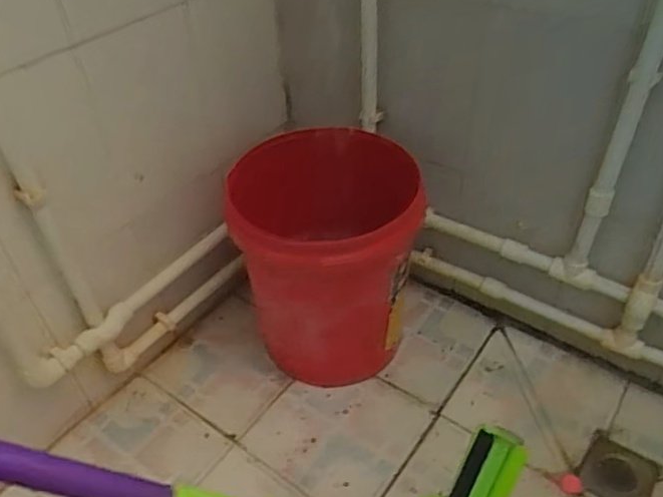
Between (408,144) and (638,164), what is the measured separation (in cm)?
35.0

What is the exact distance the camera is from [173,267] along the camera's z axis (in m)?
0.977

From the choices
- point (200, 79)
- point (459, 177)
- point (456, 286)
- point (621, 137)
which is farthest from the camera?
point (456, 286)

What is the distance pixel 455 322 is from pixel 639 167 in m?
0.435

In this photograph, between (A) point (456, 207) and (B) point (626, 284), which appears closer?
(B) point (626, 284)

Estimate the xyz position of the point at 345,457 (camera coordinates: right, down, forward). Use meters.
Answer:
(0.022, 0.330, 0.915)

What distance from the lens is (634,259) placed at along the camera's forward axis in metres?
0.868

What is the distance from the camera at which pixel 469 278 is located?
1.070 m

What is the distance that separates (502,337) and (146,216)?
664mm

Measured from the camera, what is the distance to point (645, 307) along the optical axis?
0.886 meters

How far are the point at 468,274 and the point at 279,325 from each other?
383 millimetres

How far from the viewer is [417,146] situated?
0.987 m

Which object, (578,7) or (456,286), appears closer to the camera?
(578,7)

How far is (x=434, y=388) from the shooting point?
39.35 inches

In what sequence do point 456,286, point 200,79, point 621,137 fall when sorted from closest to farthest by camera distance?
1. point 621,137
2. point 200,79
3. point 456,286

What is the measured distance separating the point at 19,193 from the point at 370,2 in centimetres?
56.6

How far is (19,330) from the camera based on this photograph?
0.787m

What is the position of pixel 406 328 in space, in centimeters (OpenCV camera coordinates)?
(14.1, 15.0, 109.0)

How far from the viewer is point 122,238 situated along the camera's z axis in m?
0.897

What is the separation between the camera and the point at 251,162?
35.71 inches

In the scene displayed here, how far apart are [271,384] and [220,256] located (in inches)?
9.71

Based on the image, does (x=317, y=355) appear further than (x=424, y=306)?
No

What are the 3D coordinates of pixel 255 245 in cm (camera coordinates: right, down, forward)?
(-10.5, -0.4, 79.9)
